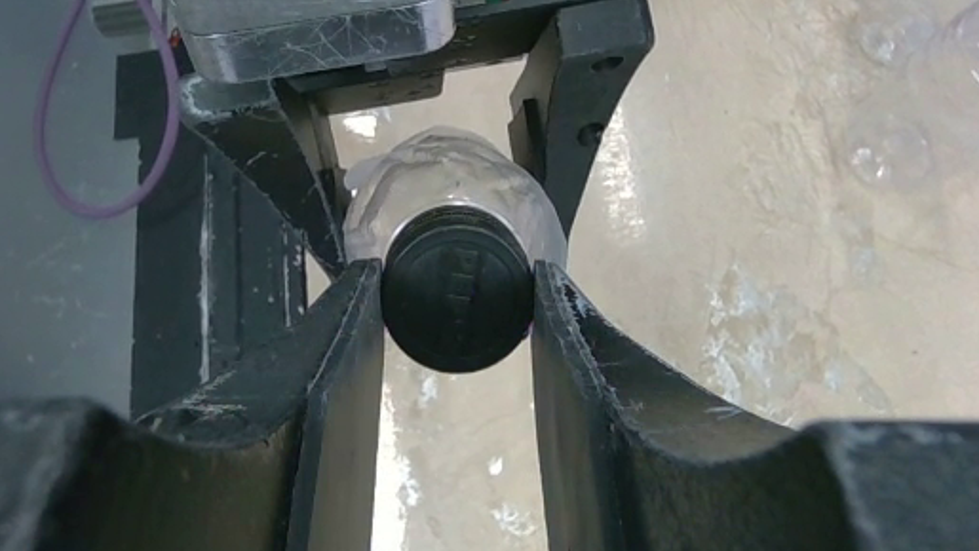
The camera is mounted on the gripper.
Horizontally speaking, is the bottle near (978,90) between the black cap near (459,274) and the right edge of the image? Yes.
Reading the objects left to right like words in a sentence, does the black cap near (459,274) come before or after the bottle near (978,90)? Before.
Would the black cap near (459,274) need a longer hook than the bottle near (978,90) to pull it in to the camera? No.
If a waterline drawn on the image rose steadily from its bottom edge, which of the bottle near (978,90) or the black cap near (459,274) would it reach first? The black cap.
